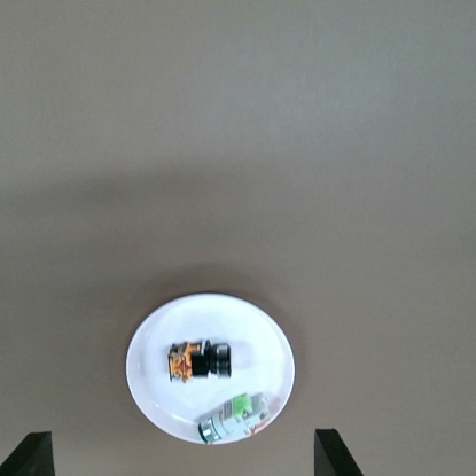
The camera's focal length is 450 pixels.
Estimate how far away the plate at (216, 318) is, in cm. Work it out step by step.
Actual size: about 18.4 cm
Edges: (126, 369), (294, 369)
Apparent size = 294 - 126 = 168 px
Depth = focal length * actual size / apparent size = 450 * 18.4 / 168 = 49.3 cm
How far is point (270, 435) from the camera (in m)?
0.530
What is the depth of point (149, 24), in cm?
40.0
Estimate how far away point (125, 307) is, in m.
0.485
